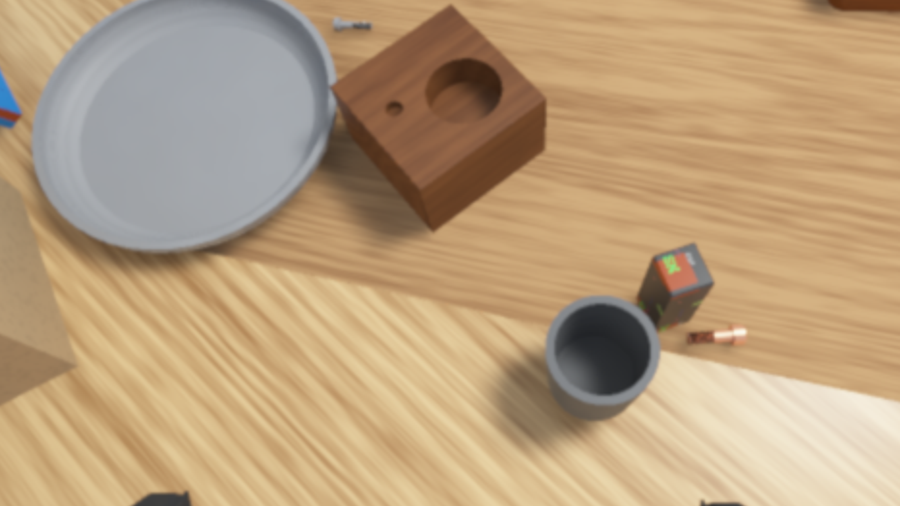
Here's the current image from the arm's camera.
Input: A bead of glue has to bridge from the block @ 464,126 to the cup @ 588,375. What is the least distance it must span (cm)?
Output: 8.3 cm.
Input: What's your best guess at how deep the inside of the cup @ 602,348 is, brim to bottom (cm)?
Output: 4.2 cm.
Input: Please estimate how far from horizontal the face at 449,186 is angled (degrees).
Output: 90 degrees.
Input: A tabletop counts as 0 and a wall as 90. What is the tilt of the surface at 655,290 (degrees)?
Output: 90 degrees.
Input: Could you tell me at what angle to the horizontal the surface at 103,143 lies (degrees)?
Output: 0 degrees.
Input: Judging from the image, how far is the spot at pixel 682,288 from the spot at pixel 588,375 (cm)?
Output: 6.4 cm.
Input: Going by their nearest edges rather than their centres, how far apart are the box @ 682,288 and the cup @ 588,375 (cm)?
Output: 1.1 cm.
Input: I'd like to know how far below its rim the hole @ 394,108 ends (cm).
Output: 0.5 cm.
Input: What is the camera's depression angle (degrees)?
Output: 66 degrees.
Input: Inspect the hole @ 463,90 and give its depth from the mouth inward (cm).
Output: 1.8 cm.
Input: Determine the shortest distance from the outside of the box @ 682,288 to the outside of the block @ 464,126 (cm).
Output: 9.0 cm.
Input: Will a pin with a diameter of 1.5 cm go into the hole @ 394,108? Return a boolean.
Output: False
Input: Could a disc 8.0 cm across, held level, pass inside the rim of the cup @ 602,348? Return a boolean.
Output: False
